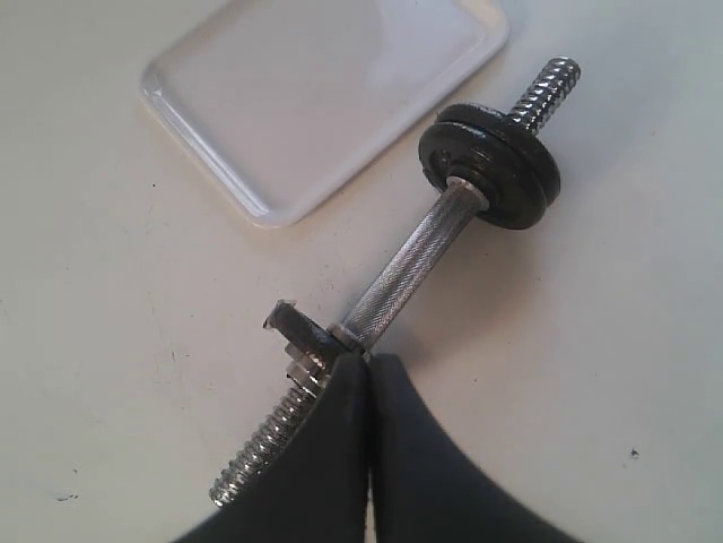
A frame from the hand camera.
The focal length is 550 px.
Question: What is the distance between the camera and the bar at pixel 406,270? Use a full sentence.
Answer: Measured from the camera, the bar at pixel 406,270 is 33 cm away.

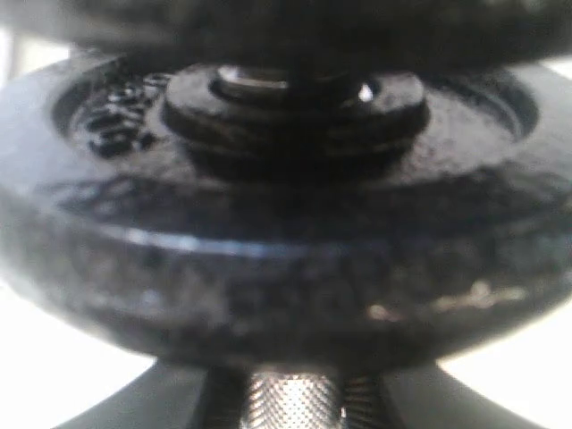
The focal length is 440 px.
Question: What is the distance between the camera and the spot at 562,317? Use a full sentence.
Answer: Measured from the camera, the spot at 562,317 is 20 cm away.

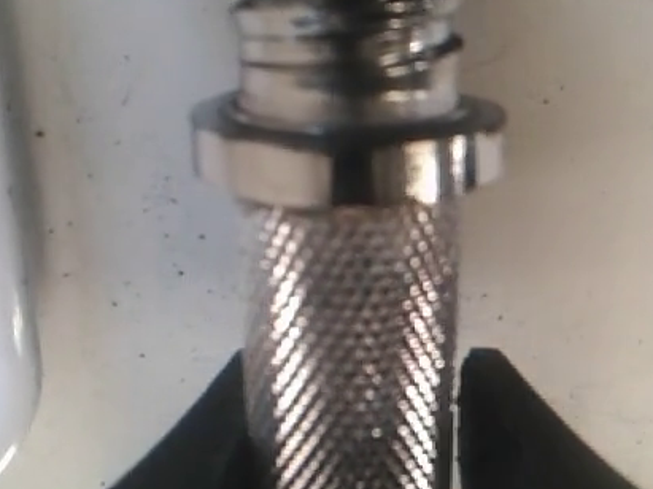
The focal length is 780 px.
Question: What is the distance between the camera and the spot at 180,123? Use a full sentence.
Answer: Measured from the camera, the spot at 180,123 is 13 cm away.

